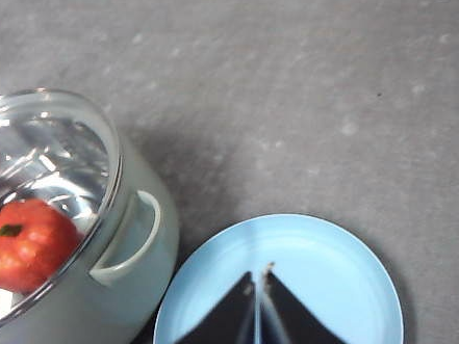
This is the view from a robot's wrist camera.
how far the blue plate at 345,278 from gripper fingers
(in centimetres) Answer in a sentence.
The distance from the fingertips to the blue plate at 345,278 is 27.8cm.
Please say distance from gripper finger tip until the pumpkin at 25,244. (in centimetres) Answer in a sentence.
The Euclidean distance from the gripper fingertips to the pumpkin at 25,244 is 30.3cm.
